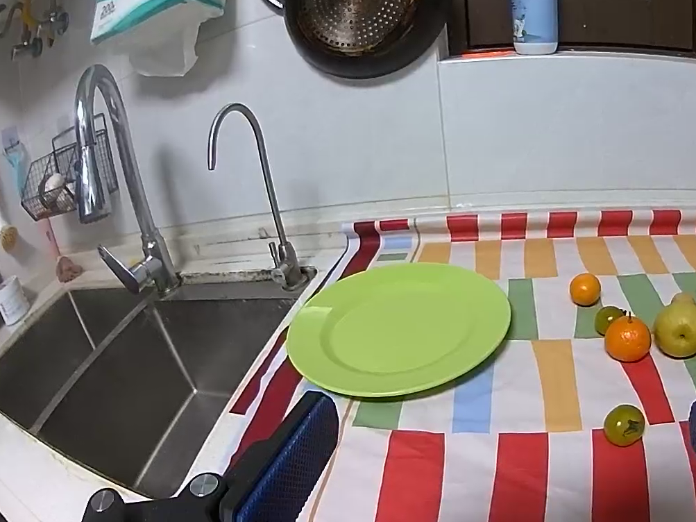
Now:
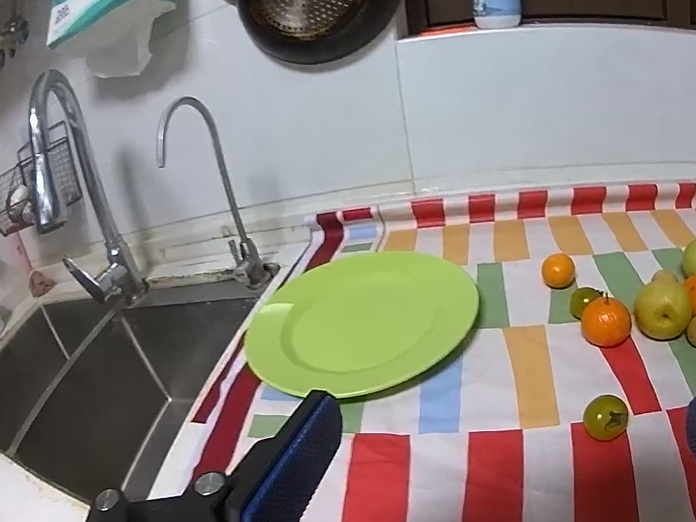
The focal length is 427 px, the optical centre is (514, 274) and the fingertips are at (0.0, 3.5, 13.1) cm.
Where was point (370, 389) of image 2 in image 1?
[406, 391]
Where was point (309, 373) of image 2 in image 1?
[348, 372]
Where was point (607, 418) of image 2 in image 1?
[626, 425]
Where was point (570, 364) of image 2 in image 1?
[593, 376]
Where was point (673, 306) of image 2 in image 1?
[690, 327]
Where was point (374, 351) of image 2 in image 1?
[411, 356]
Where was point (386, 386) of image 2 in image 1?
[422, 388]
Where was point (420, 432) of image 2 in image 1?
[454, 431]
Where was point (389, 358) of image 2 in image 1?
[425, 363]
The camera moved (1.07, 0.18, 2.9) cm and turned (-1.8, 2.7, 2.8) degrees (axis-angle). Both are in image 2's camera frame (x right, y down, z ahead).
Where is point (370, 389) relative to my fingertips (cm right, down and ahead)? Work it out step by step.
Match in image 1: (406, 391)
Lens distortion: too large to triangulate
Estimated depth ≈ 28.2 cm
Right of the camera ≈ -10.2 cm
Down from the camera ≈ 8.1 cm
Offset = (right, down, depth) - fingertips = (-10.2, 8.1, 28.2) - (0.0, 3.5, 13.1) = (-10.2, 4.6, 15.1) cm
Between the fingers? no
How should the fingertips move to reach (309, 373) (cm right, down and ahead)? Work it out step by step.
Match in image 1: (348, 372)
Lens distortion: too large to triangulate
Estimated depth ≈ 30.5 cm
Right of the camera ≈ -16.3 cm
Down from the camera ≈ 7.8 cm
Offset = (right, down, depth) - fingertips = (-16.3, 7.8, 30.5) - (0.0, 3.5, 13.1) = (-16.3, 4.3, 17.4) cm
Between the fingers? no
